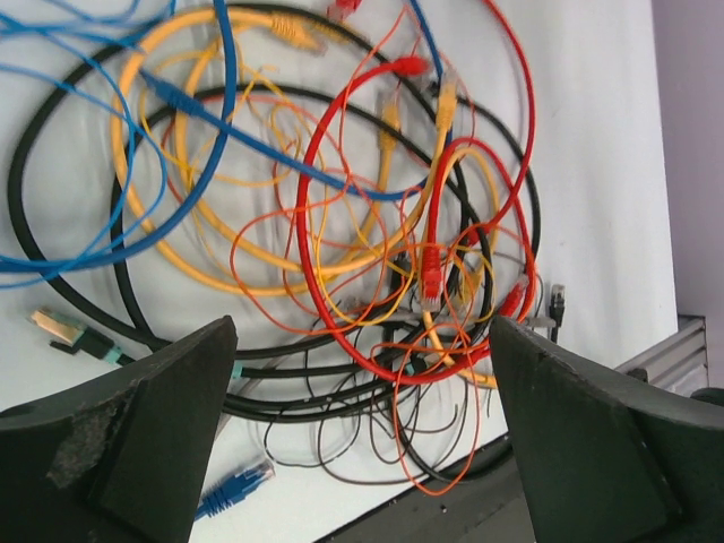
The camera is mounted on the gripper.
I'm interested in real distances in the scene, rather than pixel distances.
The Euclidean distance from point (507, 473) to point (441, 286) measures 21.9 centimetres.
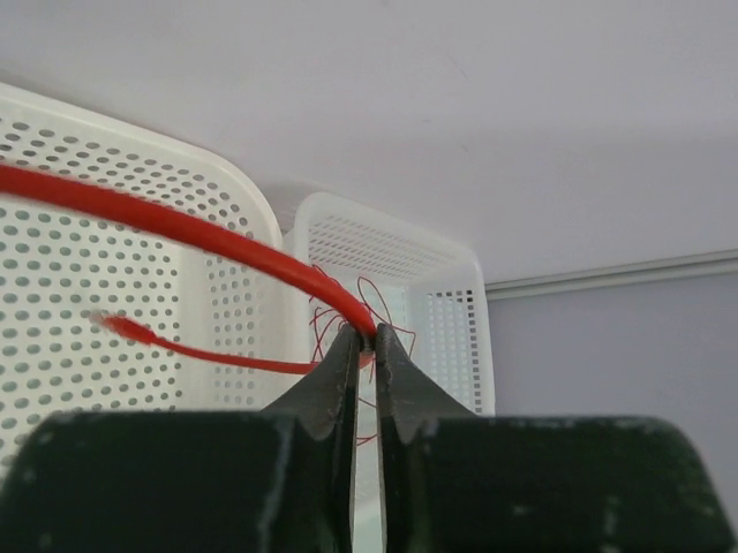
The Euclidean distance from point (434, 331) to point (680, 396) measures 39.5 centimetres.
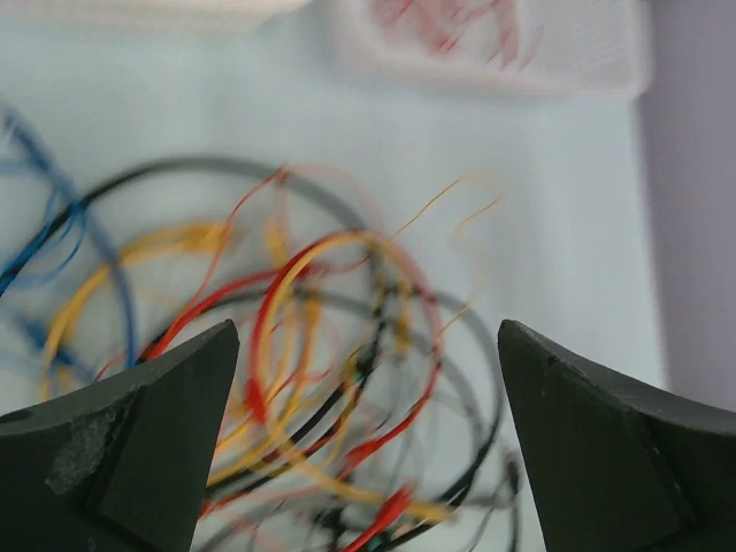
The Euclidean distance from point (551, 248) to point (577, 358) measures 45.6 centimetres.
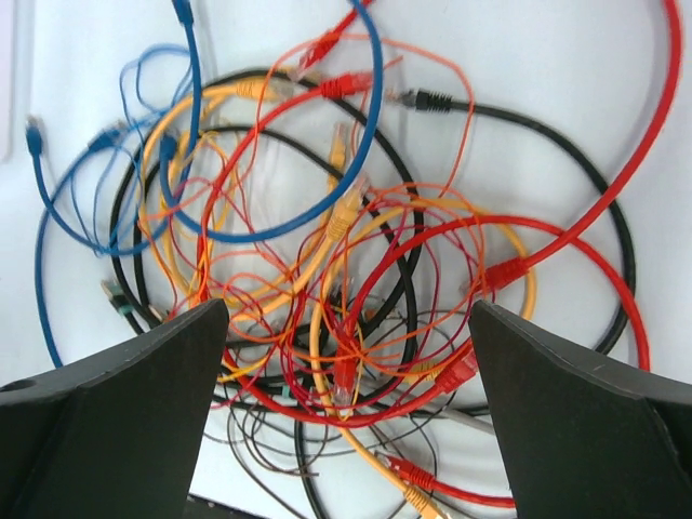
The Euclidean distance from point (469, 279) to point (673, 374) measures 11.9 centimetres.
